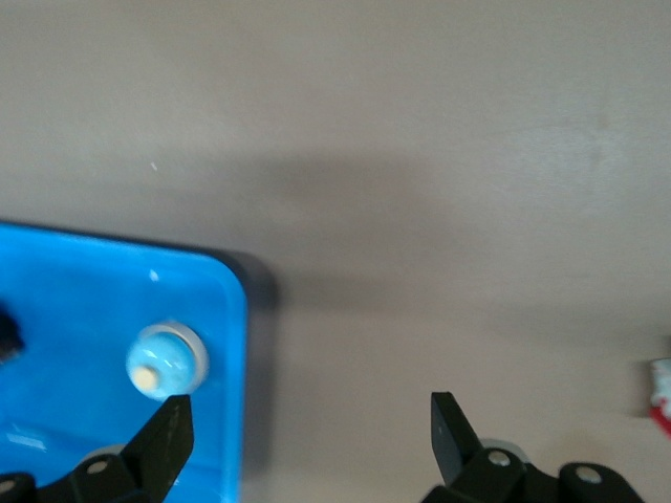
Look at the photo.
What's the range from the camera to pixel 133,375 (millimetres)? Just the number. 324
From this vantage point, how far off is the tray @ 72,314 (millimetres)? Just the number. 376
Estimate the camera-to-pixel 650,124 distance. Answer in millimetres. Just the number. 257
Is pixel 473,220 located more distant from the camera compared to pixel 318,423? No
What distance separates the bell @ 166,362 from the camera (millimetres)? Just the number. 324
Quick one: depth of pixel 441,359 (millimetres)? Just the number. 316
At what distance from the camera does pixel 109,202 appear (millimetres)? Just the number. 347
